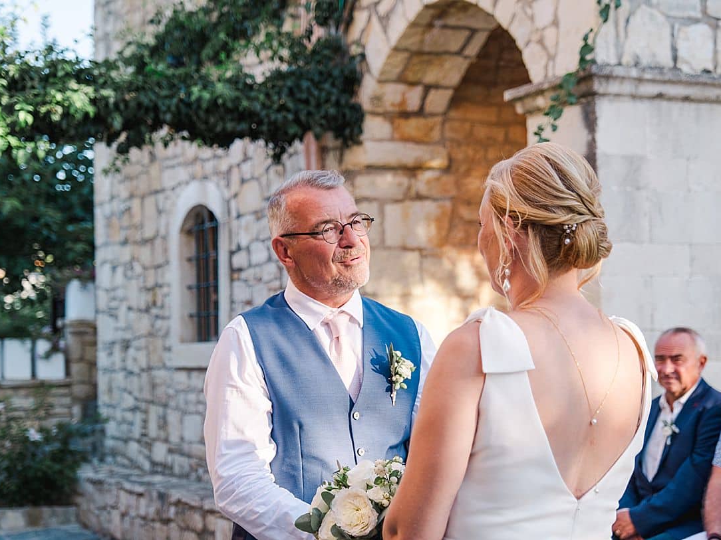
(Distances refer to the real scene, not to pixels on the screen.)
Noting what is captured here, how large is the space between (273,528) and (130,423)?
764 cm

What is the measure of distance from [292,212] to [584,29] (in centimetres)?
234

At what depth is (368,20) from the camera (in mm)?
6133

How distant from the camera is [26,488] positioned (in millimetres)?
8500

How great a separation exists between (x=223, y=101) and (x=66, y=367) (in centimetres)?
567

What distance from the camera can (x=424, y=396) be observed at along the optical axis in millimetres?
1601

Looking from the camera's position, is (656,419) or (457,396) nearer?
(457,396)

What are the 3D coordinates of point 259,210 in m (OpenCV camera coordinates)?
(-0.74, -0.44, 7.30)

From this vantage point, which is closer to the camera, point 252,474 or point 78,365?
point 252,474

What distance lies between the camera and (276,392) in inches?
90.3

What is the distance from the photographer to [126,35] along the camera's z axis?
28.7 feet

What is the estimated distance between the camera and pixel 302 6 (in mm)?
6643

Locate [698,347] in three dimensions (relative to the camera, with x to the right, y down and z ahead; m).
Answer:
(1.39, 0.32, 4.06)

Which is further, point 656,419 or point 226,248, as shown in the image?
point 226,248

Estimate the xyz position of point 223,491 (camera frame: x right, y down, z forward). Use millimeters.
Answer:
(-309, 500, 2225)

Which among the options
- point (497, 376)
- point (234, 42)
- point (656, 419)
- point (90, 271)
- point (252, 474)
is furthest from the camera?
point (90, 271)

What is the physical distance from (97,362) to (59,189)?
12.1 ft

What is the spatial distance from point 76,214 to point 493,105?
8.01 metres

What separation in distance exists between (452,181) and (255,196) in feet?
5.46

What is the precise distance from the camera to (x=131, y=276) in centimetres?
954

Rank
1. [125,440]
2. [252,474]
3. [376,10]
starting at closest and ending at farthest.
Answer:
1. [252,474]
2. [376,10]
3. [125,440]

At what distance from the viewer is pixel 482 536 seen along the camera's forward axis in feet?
5.30

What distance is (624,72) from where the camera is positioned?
4.17 metres
